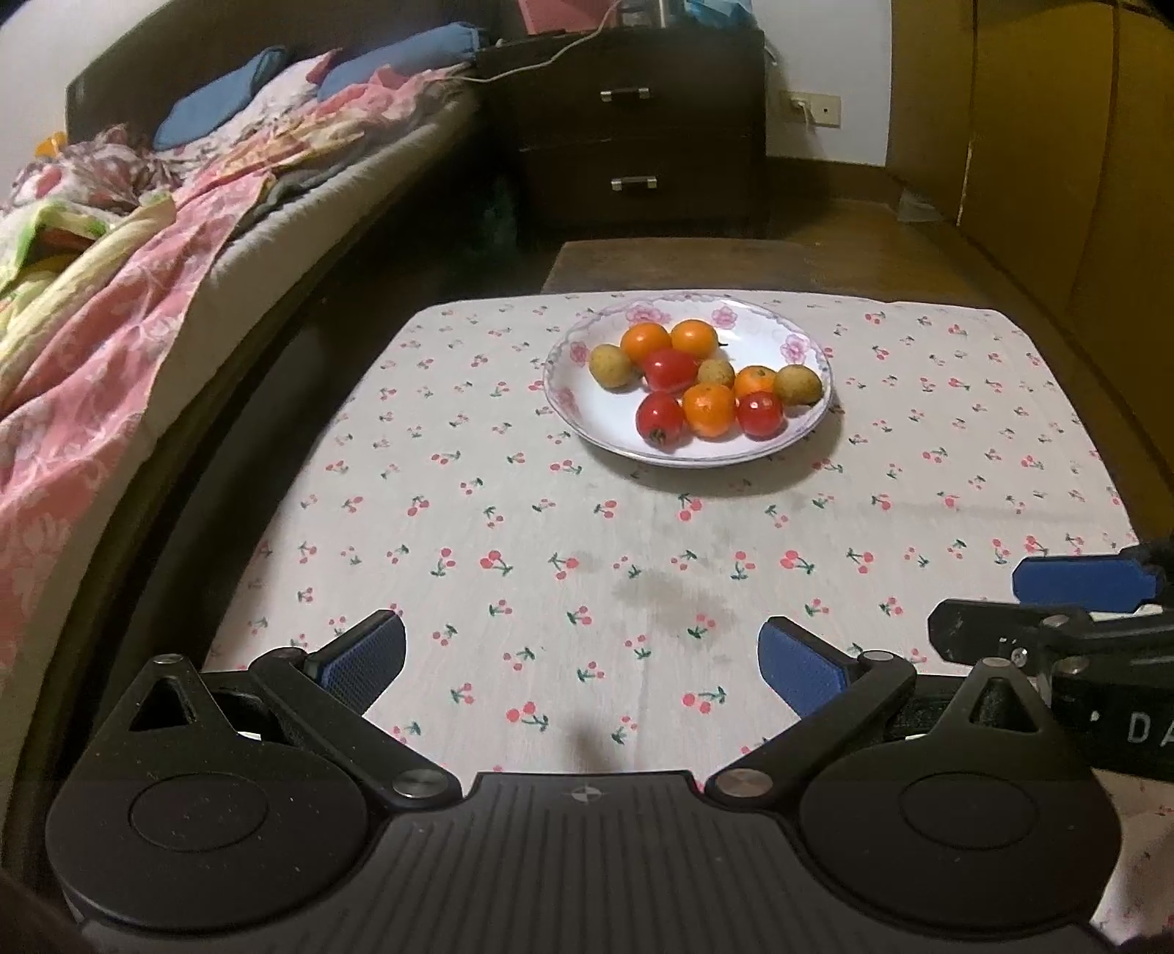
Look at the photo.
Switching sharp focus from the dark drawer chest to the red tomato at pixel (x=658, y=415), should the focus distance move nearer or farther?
Nearer
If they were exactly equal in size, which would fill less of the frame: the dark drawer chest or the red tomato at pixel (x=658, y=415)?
The dark drawer chest
